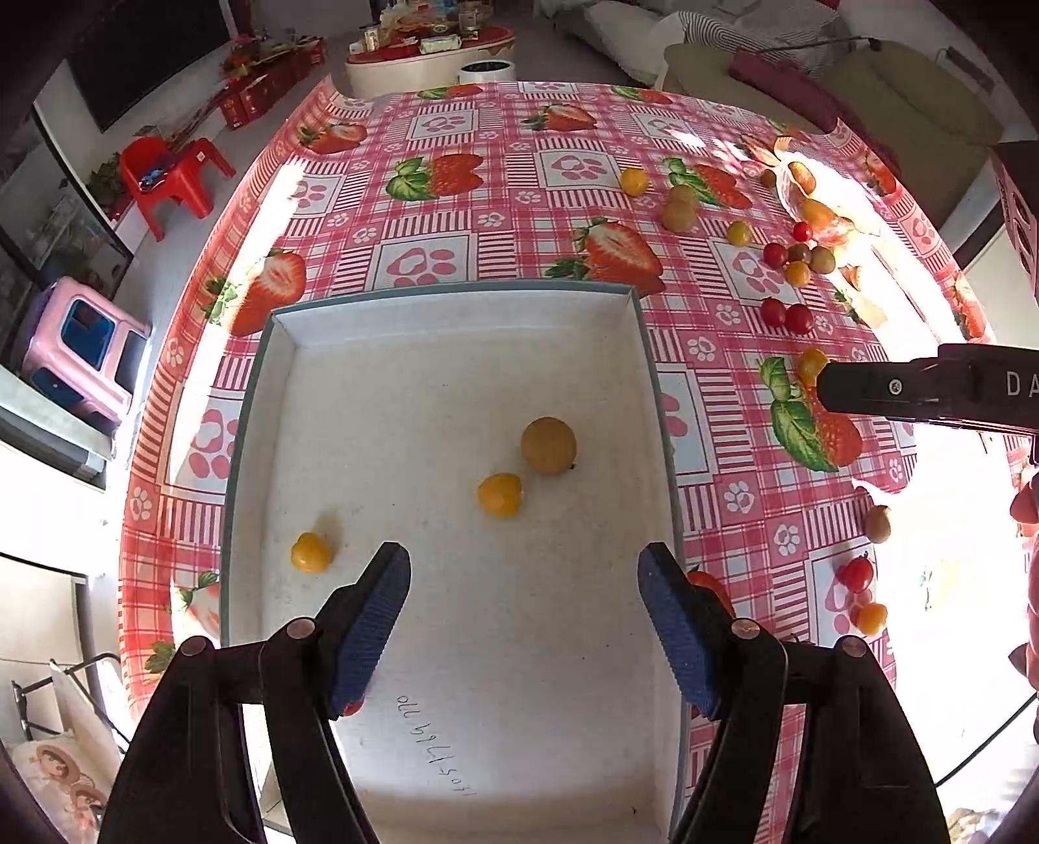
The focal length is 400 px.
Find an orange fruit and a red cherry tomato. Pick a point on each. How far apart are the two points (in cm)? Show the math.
Orange fruit: pixel (499, 493), depth ≈ 17.4 cm
Red cherry tomato: pixel (773, 311), depth ≈ 22.4 cm
Gap across the image ≈ 21.3 cm
Depth gap = 22.4 − 17.4 = 5.0 cm
Total distance = √(gap across the image² + depth gap²) = √(21.3² + 5.0²) = 21.9 cm
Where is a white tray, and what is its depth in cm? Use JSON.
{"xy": [525, 654], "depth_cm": 16.5}
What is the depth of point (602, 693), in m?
0.16
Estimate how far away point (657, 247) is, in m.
0.26
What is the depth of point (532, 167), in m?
0.29
